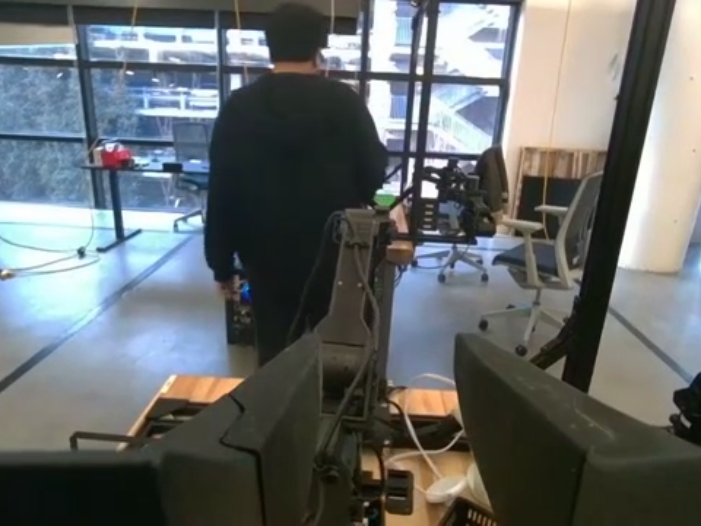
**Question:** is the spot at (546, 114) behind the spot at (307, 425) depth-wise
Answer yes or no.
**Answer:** yes

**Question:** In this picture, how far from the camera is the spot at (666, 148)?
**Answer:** Roughly 3.97 m.

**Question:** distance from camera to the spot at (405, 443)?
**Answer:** The depth is 0.83 m.

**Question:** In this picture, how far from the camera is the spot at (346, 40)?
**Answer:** It's 4.43 m away.

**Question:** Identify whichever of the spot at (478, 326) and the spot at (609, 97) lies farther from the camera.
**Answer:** That would be the spot at (609, 97).

